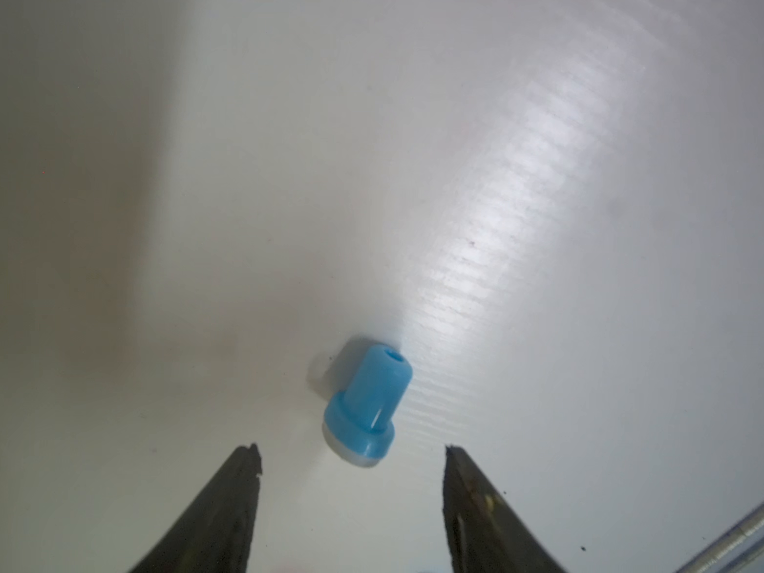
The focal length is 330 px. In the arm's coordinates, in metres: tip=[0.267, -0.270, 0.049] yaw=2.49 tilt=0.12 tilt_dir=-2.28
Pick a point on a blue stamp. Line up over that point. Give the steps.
Blue stamp: pixel (367, 397)
Going straight down, the gripper lands at: (349, 421)
Gap right in the picture ≈ 0.006 m
Gap up in the picture ≈ 0.007 m
Picture right, in the arm's axes = (cos(yaw), sin(yaw)) = (cos(2.49), sin(2.49)) = (-0.795, 0.606)
Picture up, in the arm's axes = (-sin(yaw), cos(yaw)) = (-0.606, -0.795)
Move = gap right × picture right + gap up × picture up = 0.006 × (-0.795, 0.606) + 0.007 × (-0.606, -0.795) = (-0.009, -0.002) m
Goal = tip + move = (0.267, -0.270) + (-0.009, -0.002) = (0.258, -0.272) m
Length of the move = √((-0.009)² + (-0.002)²) = 0.009 m
Lined up before moving (within 0.02 m)? 0.009 < 0.02, so yes
